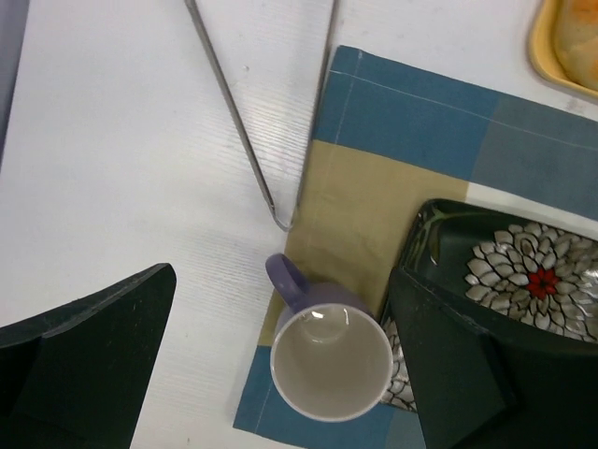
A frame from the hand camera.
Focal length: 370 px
Q: Taking the point where the gripper's fingers meet when closed as the origin, give the x, y, z location of the purple mug in centimeters along the camera axes, x right, y up, z forward.
A: 3.6, -9.2, 16.2
Q: the fingertips are the origin. camera axes are x right, y up, z forward. where is the bread, in centimeters?
A: 22.3, 17.2, 13.1
